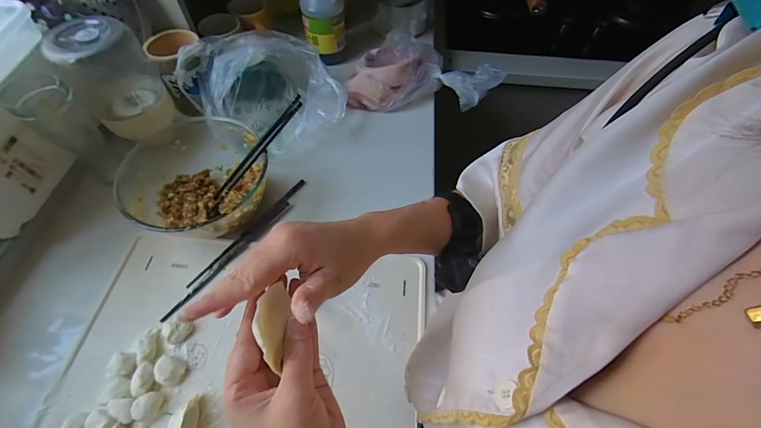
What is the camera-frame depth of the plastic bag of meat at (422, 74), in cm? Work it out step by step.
Opposite edges: (348, 81), (504, 79)
Physical span across the line of sight ≈ 31.7 cm
Span in pixels = √((504 − 348)² + (81 − 79)²) = 156 px
Focal length ≈ 340 px
Distance = focal length × physical span ÷ span in pixels = 340 × 31.7 ÷ 156 = 69.1 cm
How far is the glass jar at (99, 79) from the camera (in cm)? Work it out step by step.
Opposite edges: (76, 18), (159, 136)
Physical span across the line of sight ≈ 23.0 cm
Span in pixels = √((159 − 76)² + (136 − 18)²) = 144 px
Distance = focal length × physical span ÷ span in pixels = 340 × 23.0 ÷ 144 = 54.3 cm
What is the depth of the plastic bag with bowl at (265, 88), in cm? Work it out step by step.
Opposite edges: (185, 45), (327, 134)
Physical span across the line of sight ≈ 30.1 cm
Span in pixels = √((327 − 185)² + (134 − 45)²) = 168 px
Distance = focal length × physical span ÷ span in pixels = 340 × 30.1 ÷ 168 = 60.9 cm
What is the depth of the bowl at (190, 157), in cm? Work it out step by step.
Opposite edges: (114, 179), (266, 180)
Physical span across the line of sight ≈ 23.1 cm
Span in pixels = √((266 − 114)² + (180 − 179)²) = 152 px
Distance = focal length × physical span ÷ span in pixels = 340 × 23.1 ÷ 152 = 51.7 cm
